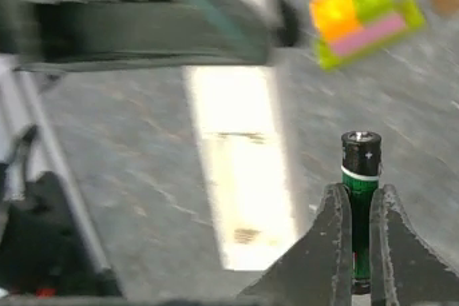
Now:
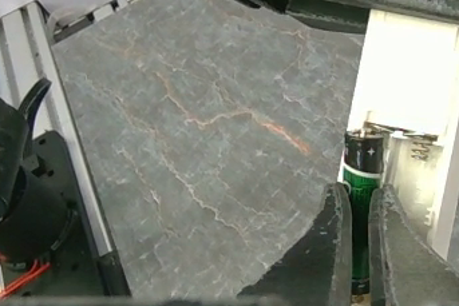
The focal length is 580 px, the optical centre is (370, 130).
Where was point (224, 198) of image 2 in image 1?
[200, 200]
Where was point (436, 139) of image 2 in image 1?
moved
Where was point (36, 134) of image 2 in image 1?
[32, 176]
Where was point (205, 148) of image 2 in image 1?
[179, 159]
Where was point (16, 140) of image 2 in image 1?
out of view
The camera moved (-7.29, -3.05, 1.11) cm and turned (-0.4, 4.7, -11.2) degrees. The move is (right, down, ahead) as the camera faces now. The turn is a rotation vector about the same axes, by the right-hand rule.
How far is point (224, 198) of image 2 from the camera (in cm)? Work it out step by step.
Same point in image 1: (200, 200)
Lens distortion: small
With the camera's turn undone = (200, 200) rotated by (0.4, -4.7, 11.2) degrees = (137, 158)
Shift in x = 137 − 224 = -87 px
Pixels from centre = 137 − 370 = -233 px
Depth = (focal length × move right − pixels from centre × move ahead) / shift = (580 × (-7.29) − (-233) × 1.11) / (-87) = (-4228.2 − (-258.63)) / (-87) = -3969.57 / (-87) = 45.6 cm
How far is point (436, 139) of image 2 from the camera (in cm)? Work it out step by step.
Same point in image 1: it moved, so can't triangulate
Depth ≈ 14.3 cm
